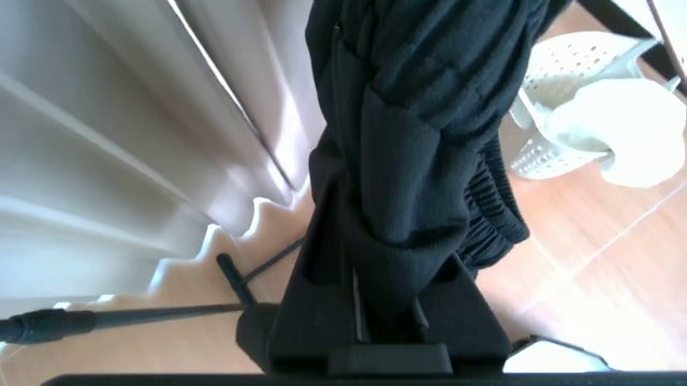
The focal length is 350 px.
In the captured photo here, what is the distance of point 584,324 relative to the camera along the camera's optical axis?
1.092m

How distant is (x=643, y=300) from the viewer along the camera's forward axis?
1104mm

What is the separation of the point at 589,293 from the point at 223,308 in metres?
1.117

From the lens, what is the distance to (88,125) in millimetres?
514

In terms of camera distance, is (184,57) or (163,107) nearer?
(184,57)

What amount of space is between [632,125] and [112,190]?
125.8cm

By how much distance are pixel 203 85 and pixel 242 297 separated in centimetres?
76.4

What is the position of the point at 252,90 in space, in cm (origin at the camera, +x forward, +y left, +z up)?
(67.5, 17.0, 19.9)

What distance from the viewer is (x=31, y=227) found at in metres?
0.650

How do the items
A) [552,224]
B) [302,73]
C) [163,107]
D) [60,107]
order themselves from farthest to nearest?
1. [552,224]
2. [302,73]
3. [163,107]
4. [60,107]

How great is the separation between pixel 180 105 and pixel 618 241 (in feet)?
4.472

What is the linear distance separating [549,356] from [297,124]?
864mm

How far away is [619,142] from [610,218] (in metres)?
0.416

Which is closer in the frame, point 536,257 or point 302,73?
point 302,73

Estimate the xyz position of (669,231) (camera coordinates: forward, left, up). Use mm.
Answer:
(1162, -1093, -125)

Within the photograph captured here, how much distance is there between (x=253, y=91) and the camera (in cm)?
67.7

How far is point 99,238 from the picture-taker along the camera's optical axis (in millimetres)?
820

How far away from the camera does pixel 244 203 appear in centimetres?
112.7

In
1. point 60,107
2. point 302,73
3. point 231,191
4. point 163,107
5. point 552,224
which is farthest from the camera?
point 552,224

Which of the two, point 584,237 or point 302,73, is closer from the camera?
point 302,73

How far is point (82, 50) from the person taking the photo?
45.1cm

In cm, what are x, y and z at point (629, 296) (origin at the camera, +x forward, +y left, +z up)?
(110.9, -91.8, -32.8)

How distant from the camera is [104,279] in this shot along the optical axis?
3.259 feet
